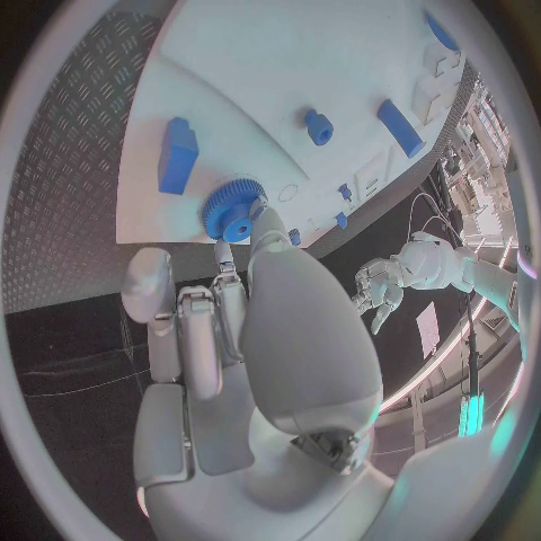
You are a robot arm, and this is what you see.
What's the camera's distance to the gear at (231, 209)? Tell me briefly. -> 11.2 cm, roughly.
Is the surface at (296, 106) more remote from the camera than the surface at (313, 216)? Write 1 for yes and 0 for no. -> 0
how far apart the surface at (186, 126) and the gear at (231, 209)
Answer in a sentence. -> It comes to 6.2 cm.
Which of the two, the surface at (309, 228) or the surface at (186, 126), is further from the camera? Answer in a sentence. -> That's the surface at (309, 228).
Checking: how far is the surface at (159, 223) from my camera right now? Tell me briefly. -> 10.4 cm.
What's the camera depth reading for the surface at (363, 133)? Answer in a sentence. -> Its depth is about 9.4 cm.
If I'm looking through this camera, how far away is the surface at (152, 167)? Tell me briefly. -> Roughly 6.6 cm.
